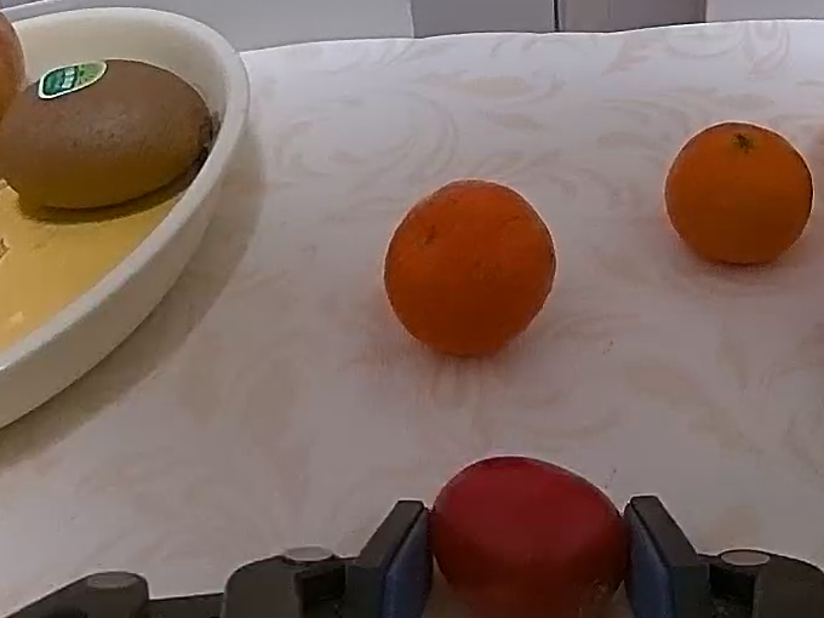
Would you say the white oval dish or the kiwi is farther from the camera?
kiwi

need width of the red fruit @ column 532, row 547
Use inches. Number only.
1.3

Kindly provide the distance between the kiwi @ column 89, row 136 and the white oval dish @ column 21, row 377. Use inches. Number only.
3.2

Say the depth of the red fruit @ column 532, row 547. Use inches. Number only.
5.4

